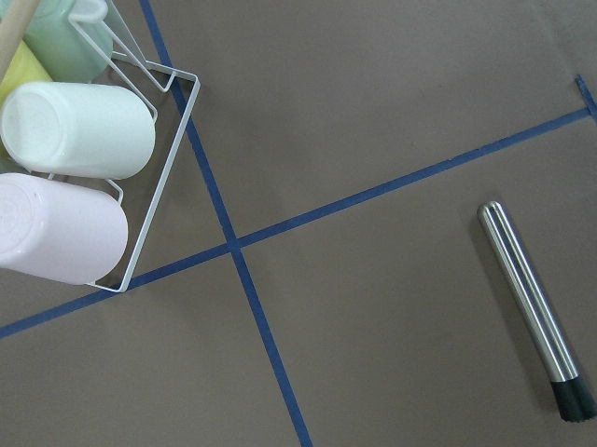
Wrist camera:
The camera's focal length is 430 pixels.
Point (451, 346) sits 40.8 cm from the camera.
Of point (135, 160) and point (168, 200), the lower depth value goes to point (135, 160).
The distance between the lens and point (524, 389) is 40.2 cm.
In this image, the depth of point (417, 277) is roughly 41.9 cm.
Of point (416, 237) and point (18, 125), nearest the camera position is point (18, 125).
